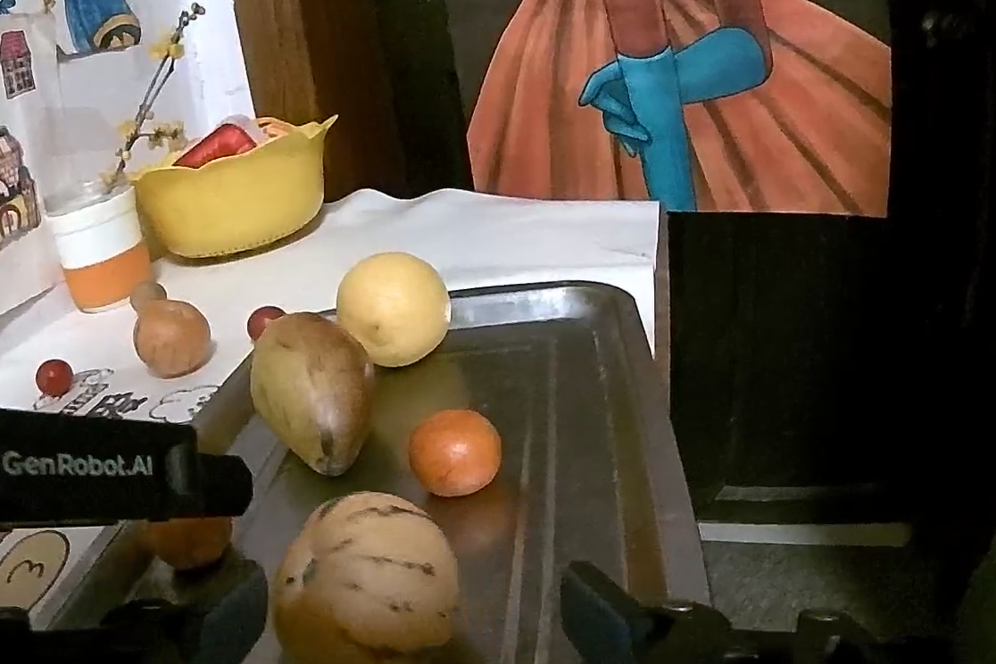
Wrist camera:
Q1. Which lies at the greater depth: the tray or the pear located at (314,376)?
A1. Between the tray and the pear located at (314,376), the one lying at greater depth is the tray.

Q2. Determine the physical width of the pear located at (314,376).
A2. The estimated width of the pear located at (314,376) is 2.4in.

